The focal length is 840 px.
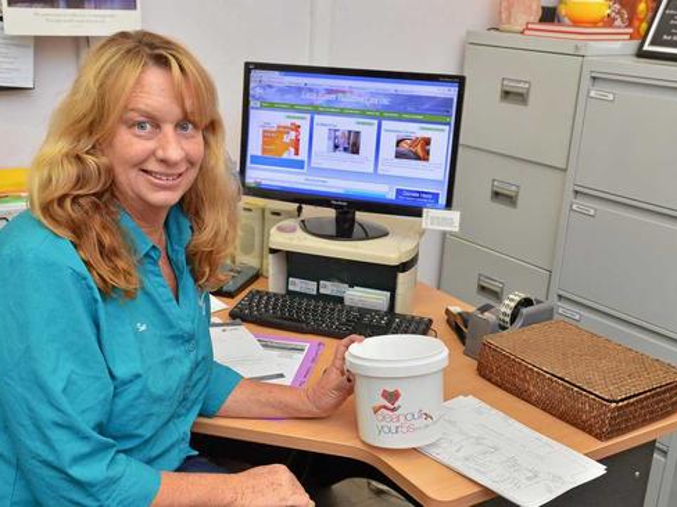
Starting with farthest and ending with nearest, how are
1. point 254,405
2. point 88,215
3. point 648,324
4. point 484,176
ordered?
point 484,176 → point 648,324 → point 254,405 → point 88,215

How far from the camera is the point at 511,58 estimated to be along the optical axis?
102 inches

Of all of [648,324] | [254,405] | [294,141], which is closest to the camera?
[254,405]

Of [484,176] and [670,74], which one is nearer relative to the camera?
[670,74]

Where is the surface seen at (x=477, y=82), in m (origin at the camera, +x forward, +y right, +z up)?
(2.73, 0.45, 0.55)

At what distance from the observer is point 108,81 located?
125cm

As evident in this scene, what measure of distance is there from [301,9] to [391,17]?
0.34 m

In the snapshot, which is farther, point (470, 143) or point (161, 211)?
point (470, 143)

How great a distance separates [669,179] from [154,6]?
1.40 m

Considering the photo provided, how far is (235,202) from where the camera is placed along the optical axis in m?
1.60

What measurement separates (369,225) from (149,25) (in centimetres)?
77

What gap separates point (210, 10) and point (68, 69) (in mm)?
434

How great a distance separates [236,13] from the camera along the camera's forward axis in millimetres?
2283

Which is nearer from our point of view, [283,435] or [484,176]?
[283,435]

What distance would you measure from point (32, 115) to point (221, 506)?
3.82 feet

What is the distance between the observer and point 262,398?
1499 mm

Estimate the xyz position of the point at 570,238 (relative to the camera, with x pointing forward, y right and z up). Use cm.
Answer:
(251, 69, 4)

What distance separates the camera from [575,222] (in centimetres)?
249

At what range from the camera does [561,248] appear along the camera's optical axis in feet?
8.33

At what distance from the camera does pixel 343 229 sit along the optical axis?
77.4 inches

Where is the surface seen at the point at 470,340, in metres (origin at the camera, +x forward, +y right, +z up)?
(1.68, 0.26, -0.17)

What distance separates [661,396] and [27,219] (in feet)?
3.53

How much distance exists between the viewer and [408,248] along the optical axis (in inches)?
73.1
